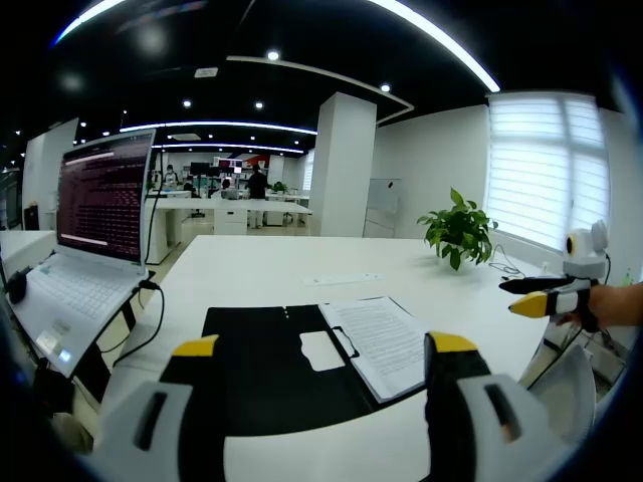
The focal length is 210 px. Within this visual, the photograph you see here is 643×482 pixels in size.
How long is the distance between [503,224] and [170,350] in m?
2.69

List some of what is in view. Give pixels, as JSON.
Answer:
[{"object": "potted plant", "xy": [460, 226]}]

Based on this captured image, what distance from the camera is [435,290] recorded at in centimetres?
56.6

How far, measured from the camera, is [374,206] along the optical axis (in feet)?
11.53

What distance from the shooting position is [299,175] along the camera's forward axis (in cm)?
532.0

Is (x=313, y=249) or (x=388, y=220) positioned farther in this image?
(x=388, y=220)

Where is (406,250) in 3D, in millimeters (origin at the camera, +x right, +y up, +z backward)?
(394, -48, -957)

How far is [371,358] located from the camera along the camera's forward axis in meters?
0.30

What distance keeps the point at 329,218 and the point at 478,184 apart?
2.05 m

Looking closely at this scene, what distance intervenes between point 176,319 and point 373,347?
1.208 ft

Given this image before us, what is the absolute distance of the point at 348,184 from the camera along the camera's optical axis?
289.4 cm

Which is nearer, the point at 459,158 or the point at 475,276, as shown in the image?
the point at 475,276

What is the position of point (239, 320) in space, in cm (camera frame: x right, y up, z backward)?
(-15.9, -15.2, -35.7)

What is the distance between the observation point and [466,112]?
1909 mm

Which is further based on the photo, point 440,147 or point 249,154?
point 249,154

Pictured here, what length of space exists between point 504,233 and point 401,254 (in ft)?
5.88

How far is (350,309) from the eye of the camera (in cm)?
43.0

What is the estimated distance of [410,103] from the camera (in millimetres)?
2617
